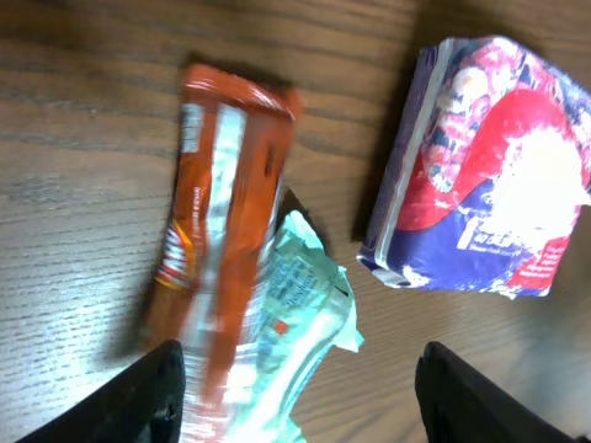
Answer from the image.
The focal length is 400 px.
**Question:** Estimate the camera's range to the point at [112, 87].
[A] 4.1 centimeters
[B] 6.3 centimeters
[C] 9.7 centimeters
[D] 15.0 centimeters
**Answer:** [D]

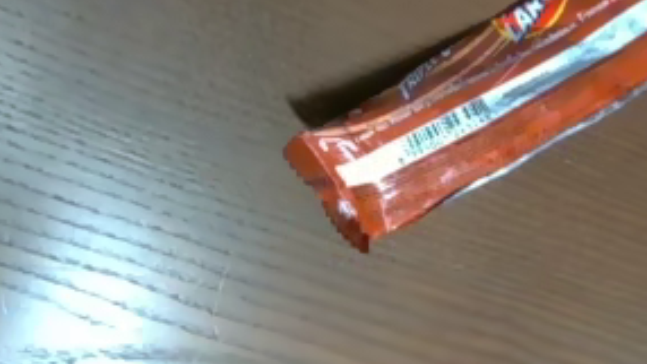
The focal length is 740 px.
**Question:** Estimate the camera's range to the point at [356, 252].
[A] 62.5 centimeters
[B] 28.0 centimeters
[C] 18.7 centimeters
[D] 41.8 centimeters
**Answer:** [B]

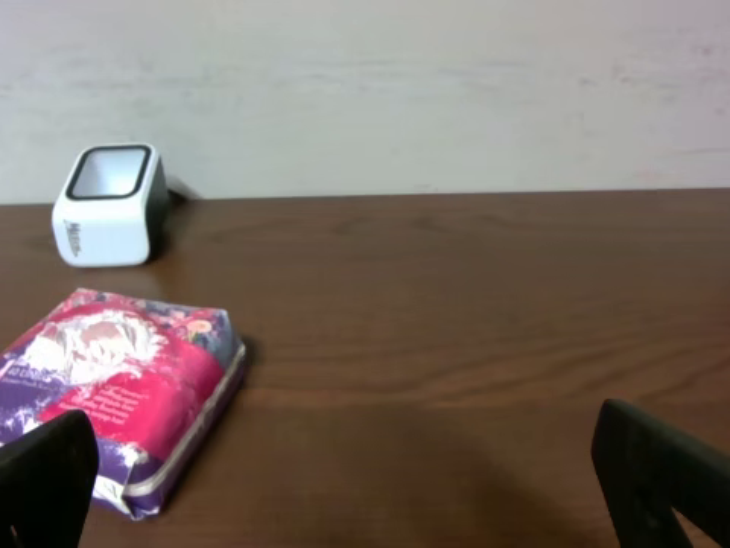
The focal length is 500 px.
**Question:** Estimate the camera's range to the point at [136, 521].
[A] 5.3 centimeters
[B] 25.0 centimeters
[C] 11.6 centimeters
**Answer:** [B]

